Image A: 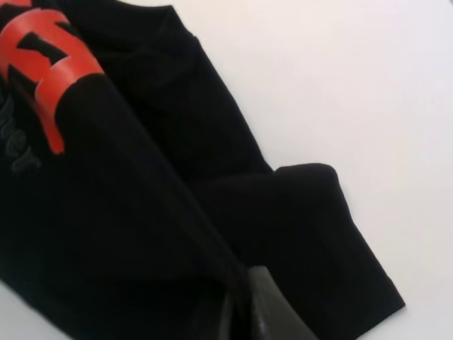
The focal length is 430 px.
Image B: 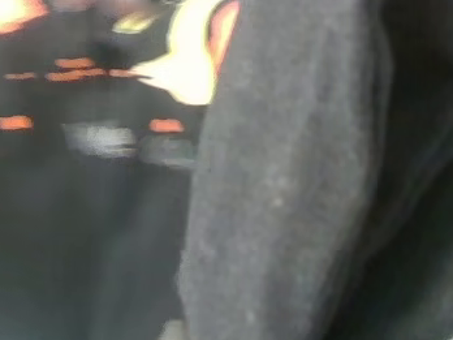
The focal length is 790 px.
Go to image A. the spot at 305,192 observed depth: 27 cm.
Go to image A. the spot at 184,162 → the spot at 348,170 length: 11 cm.
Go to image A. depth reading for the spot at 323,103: 28 cm.
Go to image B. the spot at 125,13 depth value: 26 cm.
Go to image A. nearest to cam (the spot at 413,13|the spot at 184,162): The spot at 184,162.
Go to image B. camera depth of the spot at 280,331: 9 cm.
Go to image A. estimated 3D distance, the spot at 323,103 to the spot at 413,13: 10 cm.
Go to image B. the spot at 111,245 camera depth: 26 cm.
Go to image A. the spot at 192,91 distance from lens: 26 cm.
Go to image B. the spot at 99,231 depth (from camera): 26 cm.
